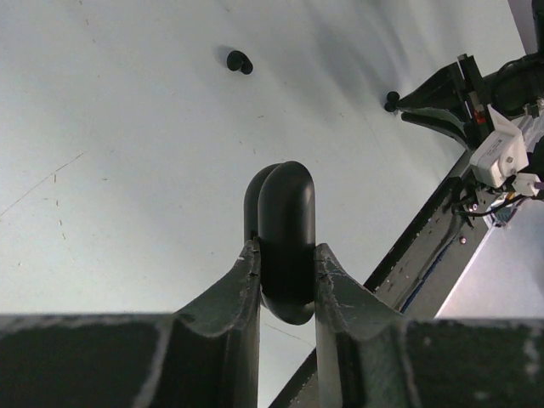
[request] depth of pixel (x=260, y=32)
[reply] 38.3 cm
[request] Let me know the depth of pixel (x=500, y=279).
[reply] 61.5 cm
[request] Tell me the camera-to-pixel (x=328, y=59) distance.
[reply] 42.7 cm
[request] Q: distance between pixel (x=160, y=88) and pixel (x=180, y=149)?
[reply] 5.6 cm
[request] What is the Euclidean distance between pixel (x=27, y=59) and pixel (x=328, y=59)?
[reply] 29.4 cm
